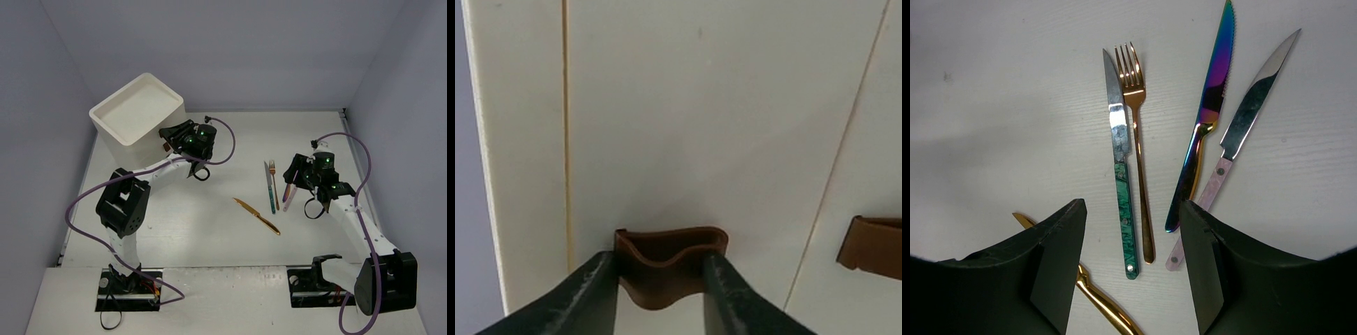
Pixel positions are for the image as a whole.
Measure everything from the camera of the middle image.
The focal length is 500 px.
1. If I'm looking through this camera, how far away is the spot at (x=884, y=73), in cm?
Approximately 13 cm
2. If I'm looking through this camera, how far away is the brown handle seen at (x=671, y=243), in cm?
Approximately 15 cm
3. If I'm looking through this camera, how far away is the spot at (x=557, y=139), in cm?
Approximately 12 cm
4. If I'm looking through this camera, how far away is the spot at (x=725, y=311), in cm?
Approximately 9 cm
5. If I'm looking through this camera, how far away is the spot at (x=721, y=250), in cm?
Approximately 15 cm
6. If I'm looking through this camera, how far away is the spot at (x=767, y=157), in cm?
Approximately 14 cm
